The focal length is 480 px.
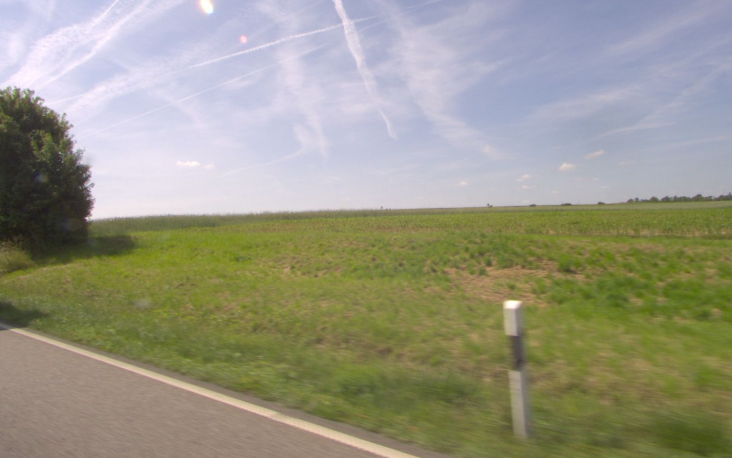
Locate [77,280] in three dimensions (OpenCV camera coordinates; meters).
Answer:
(-8.12, 1.40, 13.90)

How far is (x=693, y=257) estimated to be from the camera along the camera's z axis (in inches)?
555

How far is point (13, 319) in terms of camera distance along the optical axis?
9070mm

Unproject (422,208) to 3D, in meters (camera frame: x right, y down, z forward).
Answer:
(6.95, -2.37, 58.40)

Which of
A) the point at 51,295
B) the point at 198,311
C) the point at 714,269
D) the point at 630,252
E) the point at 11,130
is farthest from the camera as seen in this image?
the point at 11,130

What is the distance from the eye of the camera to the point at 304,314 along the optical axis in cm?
842

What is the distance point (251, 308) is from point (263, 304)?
0.35 metres

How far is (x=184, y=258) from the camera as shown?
16.8 m

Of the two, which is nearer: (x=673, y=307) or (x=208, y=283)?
(x=673, y=307)

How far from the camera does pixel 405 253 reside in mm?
16047

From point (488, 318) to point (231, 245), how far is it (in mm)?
13615

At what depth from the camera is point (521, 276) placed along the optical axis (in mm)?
13643

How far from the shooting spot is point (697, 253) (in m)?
14.5

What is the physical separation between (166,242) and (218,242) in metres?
2.04

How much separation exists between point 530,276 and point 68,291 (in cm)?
1217

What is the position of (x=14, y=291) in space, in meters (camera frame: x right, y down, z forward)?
(-8.87, 1.52, 12.53)

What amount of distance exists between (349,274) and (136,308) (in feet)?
18.9

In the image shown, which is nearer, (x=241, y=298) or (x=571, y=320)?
(x=571, y=320)

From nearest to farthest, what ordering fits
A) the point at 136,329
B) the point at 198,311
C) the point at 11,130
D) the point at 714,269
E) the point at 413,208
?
1. the point at 136,329
2. the point at 198,311
3. the point at 714,269
4. the point at 11,130
5. the point at 413,208

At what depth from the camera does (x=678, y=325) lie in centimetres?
816

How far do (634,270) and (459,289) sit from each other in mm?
5982

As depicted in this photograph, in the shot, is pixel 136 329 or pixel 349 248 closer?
pixel 136 329

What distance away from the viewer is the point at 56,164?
20033 mm
